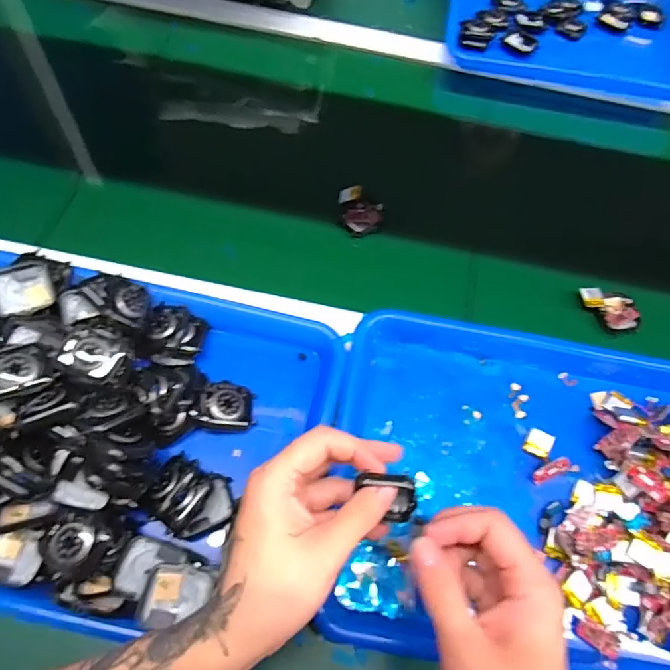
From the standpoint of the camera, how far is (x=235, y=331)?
1.444 feet

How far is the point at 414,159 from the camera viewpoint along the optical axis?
1.249 m

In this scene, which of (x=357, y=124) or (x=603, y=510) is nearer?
(x=603, y=510)

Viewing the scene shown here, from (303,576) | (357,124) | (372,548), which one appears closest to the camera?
(303,576)

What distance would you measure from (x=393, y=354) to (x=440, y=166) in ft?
3.084

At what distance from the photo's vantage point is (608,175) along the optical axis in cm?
135.4

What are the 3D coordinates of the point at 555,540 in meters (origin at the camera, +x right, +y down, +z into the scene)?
(0.167, 0.156, 0.372)

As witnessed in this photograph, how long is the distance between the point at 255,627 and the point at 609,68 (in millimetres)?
740

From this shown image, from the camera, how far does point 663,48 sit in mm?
667

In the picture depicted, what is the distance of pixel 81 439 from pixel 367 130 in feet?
3.588

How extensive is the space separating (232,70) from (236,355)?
49.0cm

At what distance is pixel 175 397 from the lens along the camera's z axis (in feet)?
1.229

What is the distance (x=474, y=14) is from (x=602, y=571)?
669mm

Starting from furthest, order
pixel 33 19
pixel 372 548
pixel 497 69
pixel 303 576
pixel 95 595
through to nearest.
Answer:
1. pixel 33 19
2. pixel 497 69
3. pixel 372 548
4. pixel 95 595
5. pixel 303 576

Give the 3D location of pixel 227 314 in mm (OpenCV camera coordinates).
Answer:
(-94, -18, 439)

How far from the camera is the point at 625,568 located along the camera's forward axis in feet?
1.180

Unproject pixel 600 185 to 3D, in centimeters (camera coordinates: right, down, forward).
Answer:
(74.6, -41.9, 137.4)

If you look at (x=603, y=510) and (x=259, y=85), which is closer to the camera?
(x=603, y=510)

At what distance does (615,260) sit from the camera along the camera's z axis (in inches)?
54.92

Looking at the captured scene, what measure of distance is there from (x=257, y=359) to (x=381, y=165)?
979mm

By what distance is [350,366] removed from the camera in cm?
40.5

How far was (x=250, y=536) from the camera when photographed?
0.872 ft
